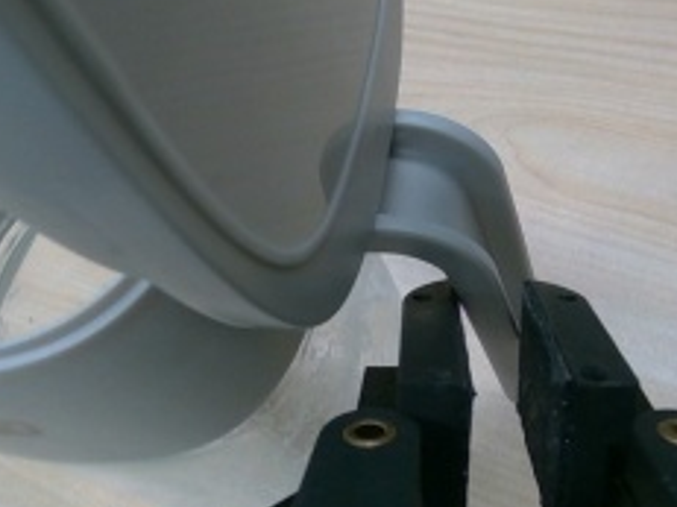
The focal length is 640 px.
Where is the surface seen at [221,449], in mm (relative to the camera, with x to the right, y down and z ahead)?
(-32, 54, 179)

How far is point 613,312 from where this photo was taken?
163mm

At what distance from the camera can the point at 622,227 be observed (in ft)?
0.577

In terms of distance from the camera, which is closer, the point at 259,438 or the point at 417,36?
the point at 259,438

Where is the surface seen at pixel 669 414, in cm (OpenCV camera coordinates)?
(3.9, 1.9, 6.9)

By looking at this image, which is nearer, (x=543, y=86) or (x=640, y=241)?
(x=640, y=241)

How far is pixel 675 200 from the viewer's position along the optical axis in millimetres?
175

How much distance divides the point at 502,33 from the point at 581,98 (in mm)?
46

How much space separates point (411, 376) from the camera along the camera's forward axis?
7.7 cm

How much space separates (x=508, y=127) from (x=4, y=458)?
18.6 centimetres

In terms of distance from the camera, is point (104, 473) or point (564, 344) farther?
point (104, 473)

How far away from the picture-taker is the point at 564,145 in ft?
0.652

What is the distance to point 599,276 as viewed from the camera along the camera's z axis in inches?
6.67

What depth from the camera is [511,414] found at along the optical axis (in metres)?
0.158

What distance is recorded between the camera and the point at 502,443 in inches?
6.07

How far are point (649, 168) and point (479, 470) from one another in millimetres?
104

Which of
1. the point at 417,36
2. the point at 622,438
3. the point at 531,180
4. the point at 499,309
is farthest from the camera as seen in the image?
the point at 417,36

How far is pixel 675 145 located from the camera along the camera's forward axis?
185 millimetres

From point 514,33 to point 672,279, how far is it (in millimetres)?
116

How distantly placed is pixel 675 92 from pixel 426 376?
0.554 feet

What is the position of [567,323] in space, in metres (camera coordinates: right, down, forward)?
(0.032, 0.010, 0.086)

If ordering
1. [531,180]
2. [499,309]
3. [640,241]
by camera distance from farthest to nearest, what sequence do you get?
[531,180] > [640,241] > [499,309]
